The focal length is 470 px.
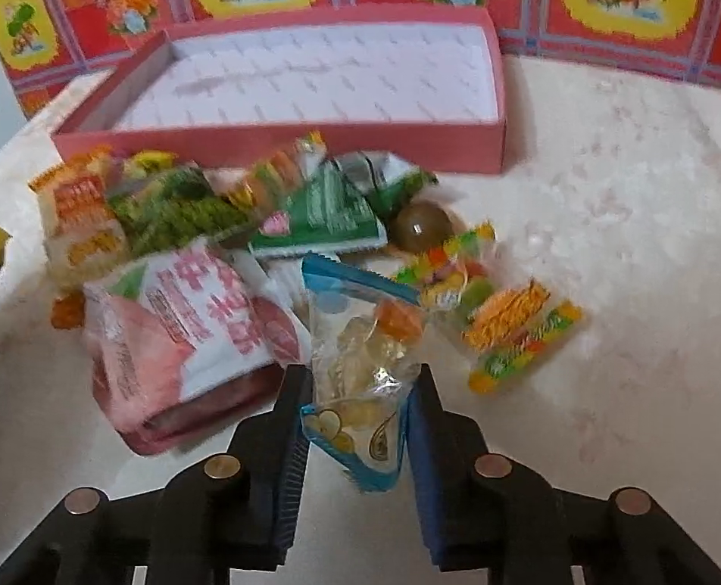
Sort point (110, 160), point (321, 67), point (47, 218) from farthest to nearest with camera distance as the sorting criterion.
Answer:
1. point (321, 67)
2. point (110, 160)
3. point (47, 218)

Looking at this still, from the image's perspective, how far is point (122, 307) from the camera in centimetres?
14.4

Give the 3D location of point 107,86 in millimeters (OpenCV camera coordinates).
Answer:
(-195, -154, 291)

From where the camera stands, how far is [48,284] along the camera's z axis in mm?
204

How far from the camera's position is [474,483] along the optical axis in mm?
76

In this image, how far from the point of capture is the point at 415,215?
7.28 inches

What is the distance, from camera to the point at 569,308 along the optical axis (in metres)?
0.152

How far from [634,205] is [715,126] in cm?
13.1

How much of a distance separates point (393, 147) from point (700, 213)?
0.539 feet

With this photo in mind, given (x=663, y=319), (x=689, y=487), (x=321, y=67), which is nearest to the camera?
(x=689, y=487)

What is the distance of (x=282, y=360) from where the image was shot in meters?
0.148

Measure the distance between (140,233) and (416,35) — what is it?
262mm

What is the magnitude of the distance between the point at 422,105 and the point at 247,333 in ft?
0.621

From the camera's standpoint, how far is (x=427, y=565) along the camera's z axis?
0.119 meters

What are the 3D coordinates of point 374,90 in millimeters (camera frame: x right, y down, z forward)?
(9, -131, 281)

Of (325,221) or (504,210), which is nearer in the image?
(325,221)

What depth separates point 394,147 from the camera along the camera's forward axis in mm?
216

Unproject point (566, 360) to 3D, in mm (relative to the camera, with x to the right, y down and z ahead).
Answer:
(74, 26, 156)

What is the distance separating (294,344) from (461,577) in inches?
3.66

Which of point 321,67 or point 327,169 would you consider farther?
point 321,67

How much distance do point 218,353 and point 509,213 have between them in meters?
0.143

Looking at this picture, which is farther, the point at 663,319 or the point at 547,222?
the point at 547,222

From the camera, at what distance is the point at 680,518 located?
0.113 metres
